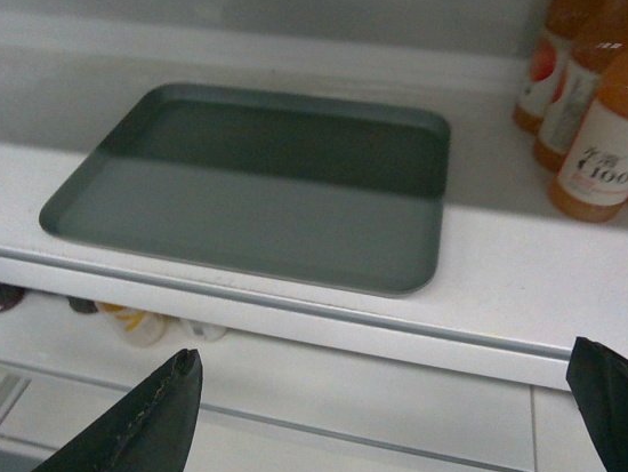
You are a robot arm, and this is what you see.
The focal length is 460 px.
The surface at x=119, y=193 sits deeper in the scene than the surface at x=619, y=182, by 92 millimeters.
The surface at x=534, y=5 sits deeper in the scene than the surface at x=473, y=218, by 60 millimeters.
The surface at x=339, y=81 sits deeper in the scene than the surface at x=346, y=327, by 232 millimeters.
